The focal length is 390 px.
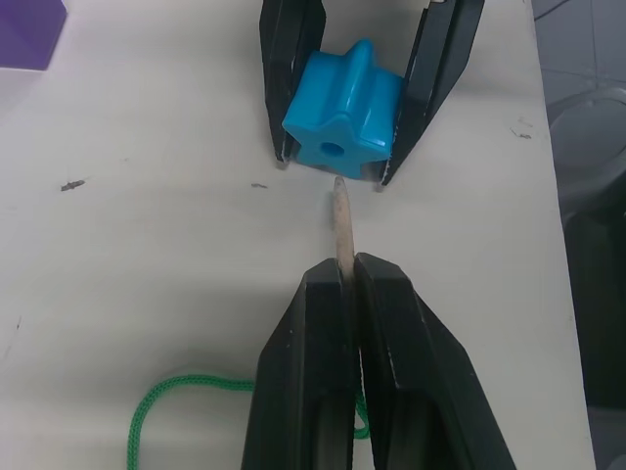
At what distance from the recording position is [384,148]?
0.11 meters

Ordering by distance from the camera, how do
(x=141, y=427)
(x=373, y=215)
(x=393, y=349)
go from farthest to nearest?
(x=373, y=215), (x=141, y=427), (x=393, y=349)

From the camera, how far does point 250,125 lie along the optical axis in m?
0.14

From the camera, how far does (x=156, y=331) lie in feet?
0.36

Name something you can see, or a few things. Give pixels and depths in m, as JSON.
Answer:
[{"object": "purple block", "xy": [28, 35], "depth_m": 0.129}, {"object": "blue block", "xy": [344, 108], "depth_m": 0.104}]

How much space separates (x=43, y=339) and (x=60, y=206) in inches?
1.65

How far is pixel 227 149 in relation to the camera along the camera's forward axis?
0.432 feet

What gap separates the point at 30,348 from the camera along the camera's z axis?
0.360ft

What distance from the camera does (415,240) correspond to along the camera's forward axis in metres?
0.12

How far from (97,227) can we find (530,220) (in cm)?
14.1

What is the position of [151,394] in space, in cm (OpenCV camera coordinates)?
(-4.4, 4.4, 10.5)

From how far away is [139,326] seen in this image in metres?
0.11

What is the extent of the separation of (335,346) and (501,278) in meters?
0.08

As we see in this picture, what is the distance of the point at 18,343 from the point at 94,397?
0.094ft

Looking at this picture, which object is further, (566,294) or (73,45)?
(73,45)

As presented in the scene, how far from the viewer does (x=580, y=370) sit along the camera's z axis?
112 mm

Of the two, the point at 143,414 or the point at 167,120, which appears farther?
the point at 167,120

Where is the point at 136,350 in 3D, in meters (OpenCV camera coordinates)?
(-0.050, 0.033, 0.110)
